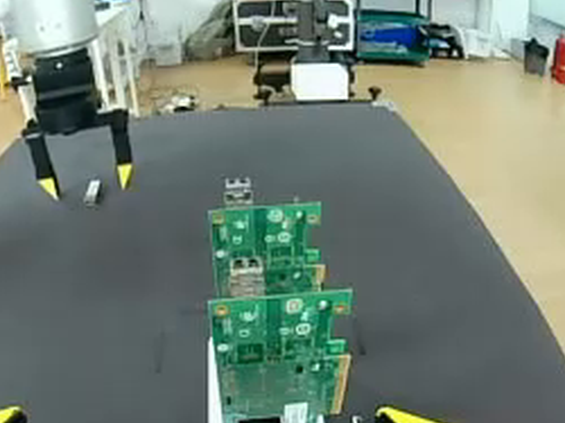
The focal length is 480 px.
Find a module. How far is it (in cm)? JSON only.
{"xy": [281, 360], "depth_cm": 23.8}
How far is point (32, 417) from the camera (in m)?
0.334
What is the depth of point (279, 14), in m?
3.358
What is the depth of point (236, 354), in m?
0.235
